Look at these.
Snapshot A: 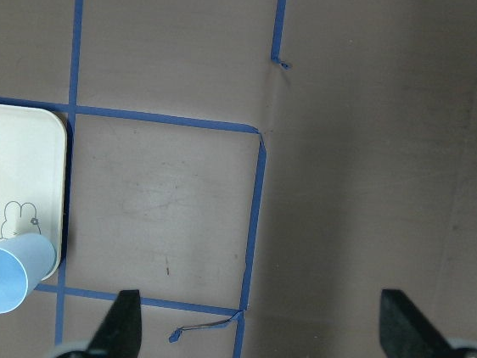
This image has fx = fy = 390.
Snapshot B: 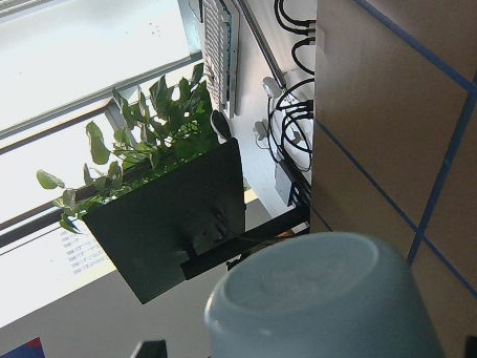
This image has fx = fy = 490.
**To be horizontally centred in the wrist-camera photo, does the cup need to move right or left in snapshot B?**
left

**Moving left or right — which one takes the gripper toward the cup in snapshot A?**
left

